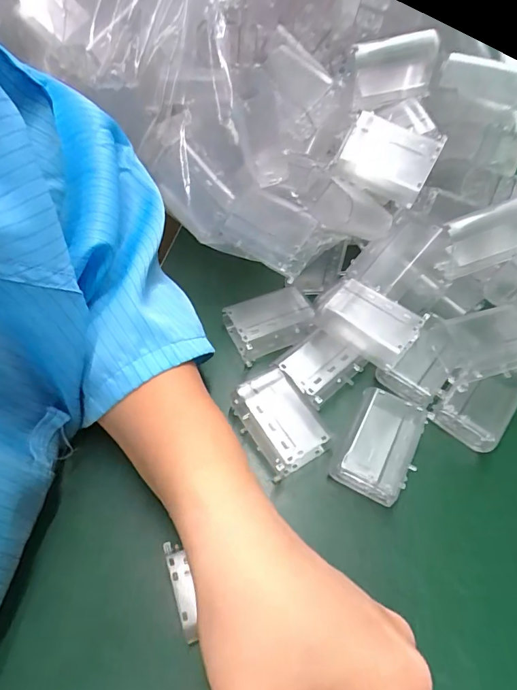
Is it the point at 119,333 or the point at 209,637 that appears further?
the point at 119,333

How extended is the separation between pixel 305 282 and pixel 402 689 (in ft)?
0.837

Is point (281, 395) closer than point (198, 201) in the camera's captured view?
Yes

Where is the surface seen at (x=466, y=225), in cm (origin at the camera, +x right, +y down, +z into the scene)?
(13.4, -7.7, 27.9)

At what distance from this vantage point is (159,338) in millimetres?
210

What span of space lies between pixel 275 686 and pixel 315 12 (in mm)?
417

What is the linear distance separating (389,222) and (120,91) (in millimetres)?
201

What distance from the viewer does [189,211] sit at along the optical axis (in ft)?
0.961

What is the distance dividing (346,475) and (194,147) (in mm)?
223

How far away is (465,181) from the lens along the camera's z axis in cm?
29.7

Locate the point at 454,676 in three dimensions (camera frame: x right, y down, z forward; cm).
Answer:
(9.1, 15.3, 20.0)

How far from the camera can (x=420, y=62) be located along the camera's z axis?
0.958 ft

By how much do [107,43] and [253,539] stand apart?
0.319 m

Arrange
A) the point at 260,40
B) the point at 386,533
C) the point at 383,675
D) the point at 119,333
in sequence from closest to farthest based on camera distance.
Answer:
the point at 383,675 < the point at 119,333 < the point at 386,533 < the point at 260,40

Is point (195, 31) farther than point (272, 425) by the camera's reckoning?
Yes

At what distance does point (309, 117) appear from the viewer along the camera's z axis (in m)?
0.271

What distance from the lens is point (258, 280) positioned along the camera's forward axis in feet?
0.991

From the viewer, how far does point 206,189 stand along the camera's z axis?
279 mm

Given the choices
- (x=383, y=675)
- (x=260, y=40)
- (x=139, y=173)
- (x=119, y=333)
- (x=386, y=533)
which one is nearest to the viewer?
(x=383, y=675)

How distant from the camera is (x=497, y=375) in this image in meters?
0.264

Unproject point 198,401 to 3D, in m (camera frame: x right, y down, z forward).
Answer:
(-0.028, 0.026, 0.199)

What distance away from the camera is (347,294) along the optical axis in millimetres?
273
